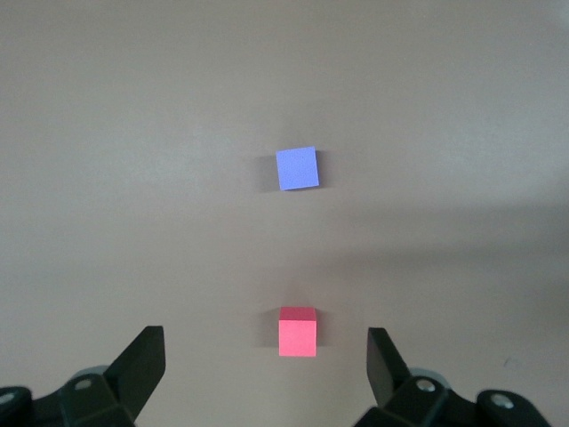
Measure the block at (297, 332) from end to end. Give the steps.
Real span ≈ 8.0 cm
Opposite edges: (297, 307), (297, 356)
Span in the image = 356 − 307 = 49 px
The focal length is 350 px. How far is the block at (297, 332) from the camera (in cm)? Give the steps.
Depth = focal length × real span ÷ span in the image = 350 × 8.0 ÷ 49 = 57.1 cm
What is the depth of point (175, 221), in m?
0.60
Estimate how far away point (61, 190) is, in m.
0.60
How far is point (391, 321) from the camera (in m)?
0.61
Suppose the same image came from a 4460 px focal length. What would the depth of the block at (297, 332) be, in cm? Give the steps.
Depth = focal length × real span ÷ span in the image = 4460 × 8.0 ÷ 49 = 728.2 cm
